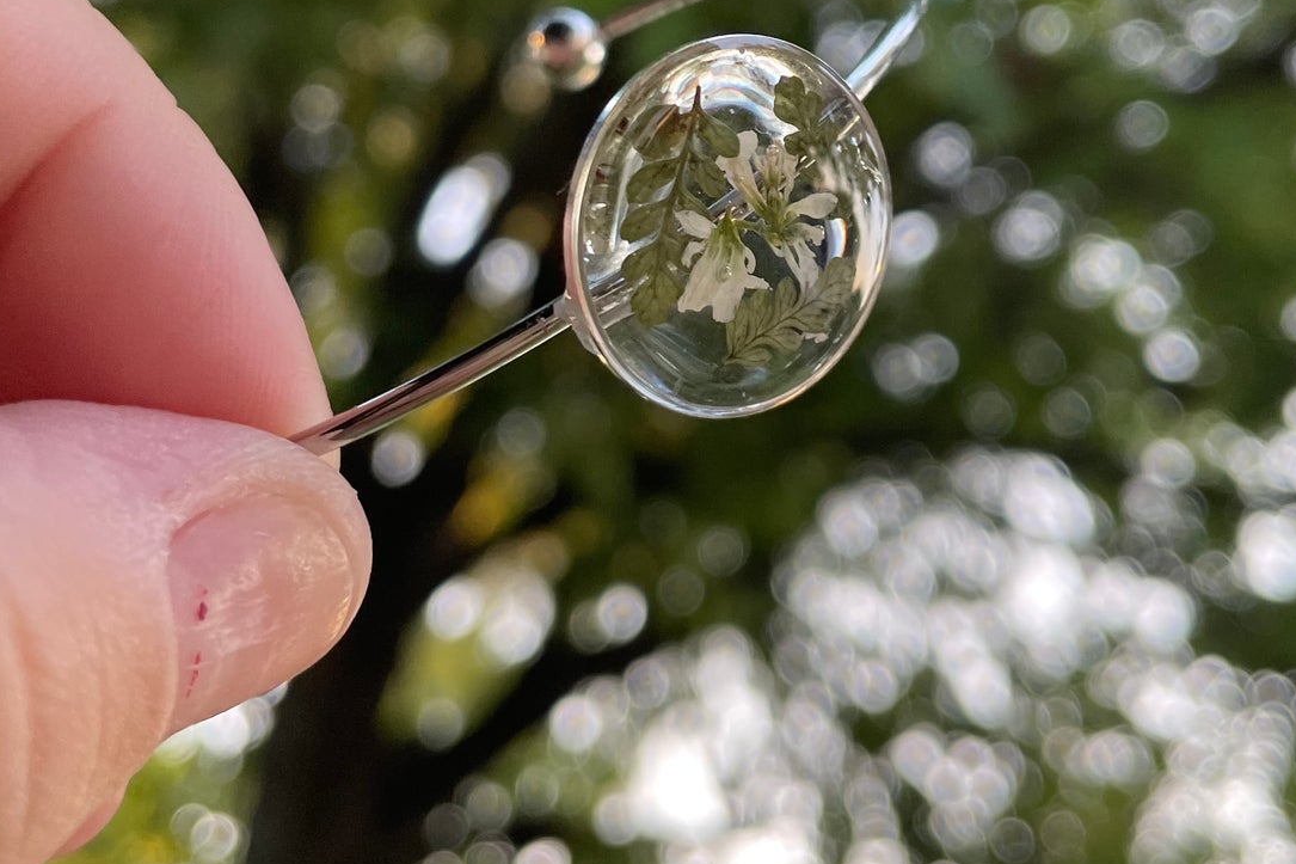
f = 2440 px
> Can you estimate how wide the green leaf at column 662, row 208 actually is?
5 mm
> What would the green leaf at column 662, row 208 measure tip to tip?
13 mm
> Camera distance of the green leaf at column 662, row 208?
131 mm
